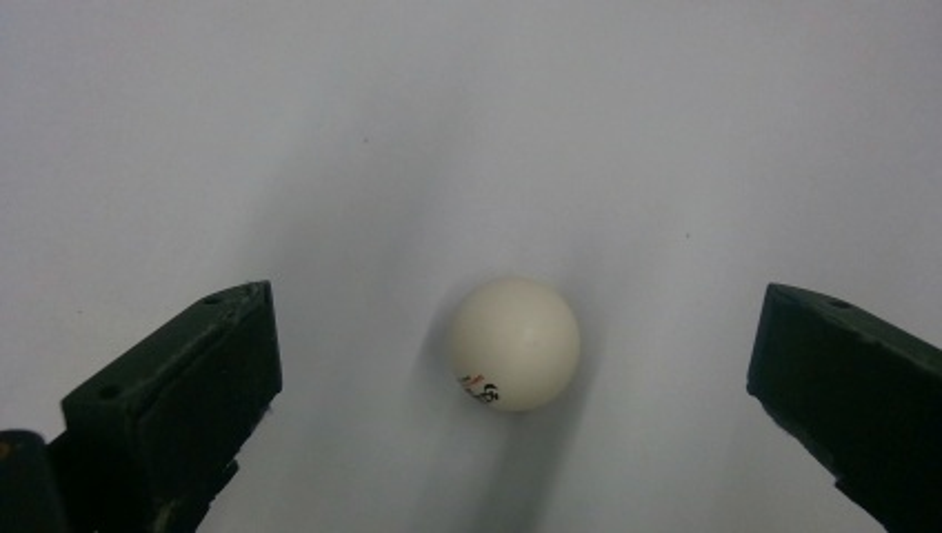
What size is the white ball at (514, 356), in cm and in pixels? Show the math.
True size ~ 3.7 cm
Endpoints: (514, 278), (514, 409)
Apparent size = 409 - 278 = 131 px
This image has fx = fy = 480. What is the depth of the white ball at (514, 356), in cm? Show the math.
Depth = focal length * true size / apparent size = 480 * 3.7 / 131 = 13.6 cm
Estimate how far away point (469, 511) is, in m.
0.158
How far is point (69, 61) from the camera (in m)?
0.218
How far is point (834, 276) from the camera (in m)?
0.164
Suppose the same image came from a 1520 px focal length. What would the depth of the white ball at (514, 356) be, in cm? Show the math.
Depth = focal length * true size / apparent size = 1520 * 3.7 / 131 = 42.9 cm
